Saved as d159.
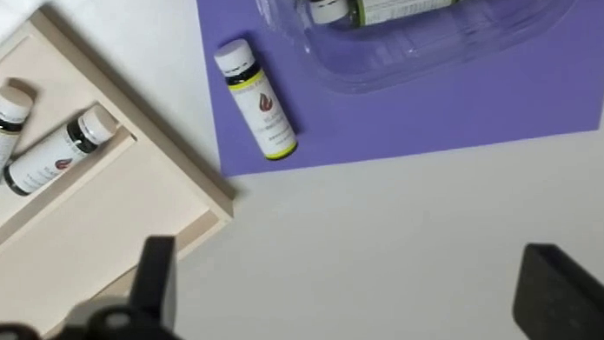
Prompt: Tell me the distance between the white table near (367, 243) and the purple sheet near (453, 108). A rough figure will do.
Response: 12cm

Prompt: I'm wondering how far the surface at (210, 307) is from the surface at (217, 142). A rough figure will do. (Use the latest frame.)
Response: 14cm

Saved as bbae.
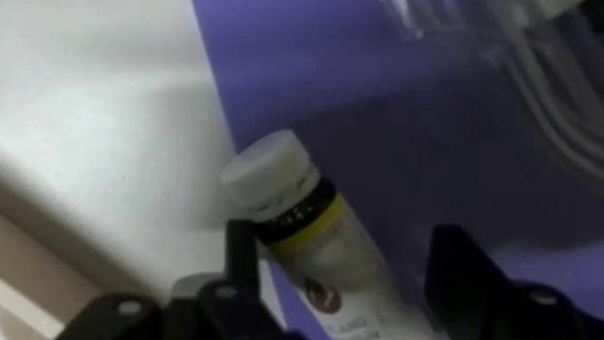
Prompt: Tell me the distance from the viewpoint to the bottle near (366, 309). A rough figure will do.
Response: 16cm

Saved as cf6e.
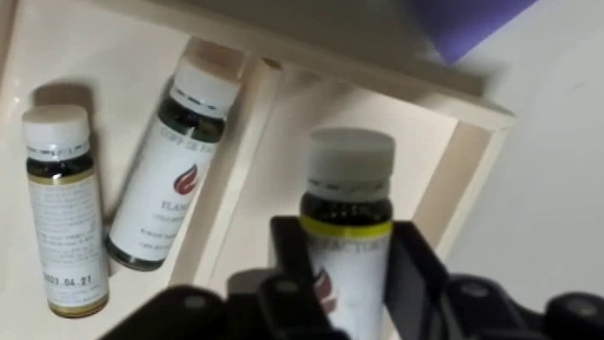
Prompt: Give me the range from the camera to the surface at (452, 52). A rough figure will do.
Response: 25cm

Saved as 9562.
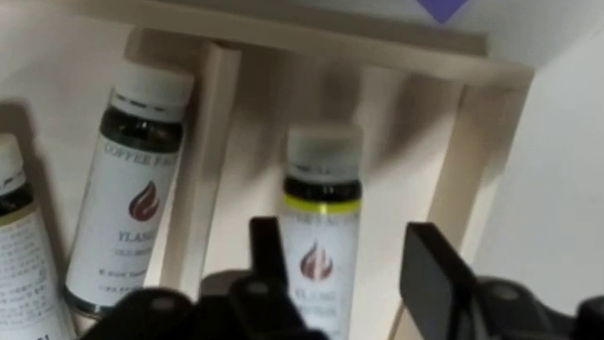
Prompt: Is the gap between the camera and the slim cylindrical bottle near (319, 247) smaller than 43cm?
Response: yes

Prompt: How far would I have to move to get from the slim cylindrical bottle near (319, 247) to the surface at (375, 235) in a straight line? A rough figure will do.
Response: 4cm

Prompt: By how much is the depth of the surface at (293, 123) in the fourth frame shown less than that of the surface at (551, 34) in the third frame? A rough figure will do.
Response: 5cm

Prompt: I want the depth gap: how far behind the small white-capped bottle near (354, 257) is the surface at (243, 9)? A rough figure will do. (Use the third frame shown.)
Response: 7cm

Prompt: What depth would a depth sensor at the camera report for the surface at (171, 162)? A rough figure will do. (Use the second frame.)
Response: 17cm

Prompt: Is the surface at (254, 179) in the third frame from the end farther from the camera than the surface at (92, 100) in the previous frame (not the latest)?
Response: no

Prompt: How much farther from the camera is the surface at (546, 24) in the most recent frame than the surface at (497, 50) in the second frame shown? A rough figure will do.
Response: 5cm

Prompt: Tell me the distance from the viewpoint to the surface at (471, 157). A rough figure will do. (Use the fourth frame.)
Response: 21cm

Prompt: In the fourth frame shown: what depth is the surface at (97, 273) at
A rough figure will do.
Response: 18cm

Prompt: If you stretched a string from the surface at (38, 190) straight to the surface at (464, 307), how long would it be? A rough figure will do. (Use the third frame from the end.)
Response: 11cm

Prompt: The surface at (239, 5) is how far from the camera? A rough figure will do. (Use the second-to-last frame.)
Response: 22cm

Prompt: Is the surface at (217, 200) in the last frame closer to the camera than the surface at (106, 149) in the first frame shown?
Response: yes

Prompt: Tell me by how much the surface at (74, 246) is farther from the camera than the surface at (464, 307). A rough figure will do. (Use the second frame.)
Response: 3cm

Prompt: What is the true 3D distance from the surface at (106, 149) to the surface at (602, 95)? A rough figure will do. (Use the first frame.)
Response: 33cm

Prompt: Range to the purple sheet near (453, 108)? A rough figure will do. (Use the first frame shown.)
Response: 44cm

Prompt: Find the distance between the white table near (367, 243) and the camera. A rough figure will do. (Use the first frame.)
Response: 48cm

